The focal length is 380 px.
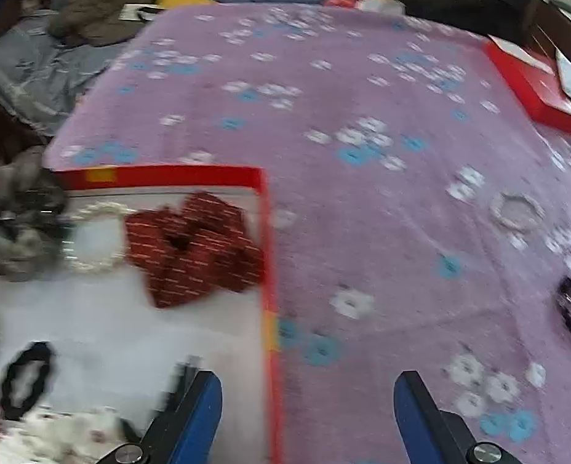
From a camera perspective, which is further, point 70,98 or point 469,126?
point 70,98

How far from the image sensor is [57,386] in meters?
0.196

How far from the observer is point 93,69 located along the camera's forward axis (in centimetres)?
115.0

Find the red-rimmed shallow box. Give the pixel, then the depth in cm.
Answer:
(267, 312), 22.6 cm

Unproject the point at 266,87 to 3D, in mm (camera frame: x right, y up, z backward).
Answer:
(-24, 172, -425)

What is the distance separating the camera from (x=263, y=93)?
416mm

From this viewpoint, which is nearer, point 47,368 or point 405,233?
point 47,368

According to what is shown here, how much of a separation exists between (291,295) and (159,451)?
191mm

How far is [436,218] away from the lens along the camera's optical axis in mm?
315

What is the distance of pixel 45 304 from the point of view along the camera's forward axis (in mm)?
228

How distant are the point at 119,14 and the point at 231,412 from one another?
166.1 centimetres

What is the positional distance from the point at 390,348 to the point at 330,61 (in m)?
0.396

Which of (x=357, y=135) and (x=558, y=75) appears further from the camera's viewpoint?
(x=558, y=75)

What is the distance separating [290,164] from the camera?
343mm

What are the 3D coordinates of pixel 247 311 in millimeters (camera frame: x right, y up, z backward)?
(-26, -52, -246)

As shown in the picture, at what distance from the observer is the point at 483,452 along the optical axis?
0.064 metres

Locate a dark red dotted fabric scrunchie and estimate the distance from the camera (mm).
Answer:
[195, 248], 234 mm

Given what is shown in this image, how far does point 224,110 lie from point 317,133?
104 mm

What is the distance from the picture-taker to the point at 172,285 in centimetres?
23.1
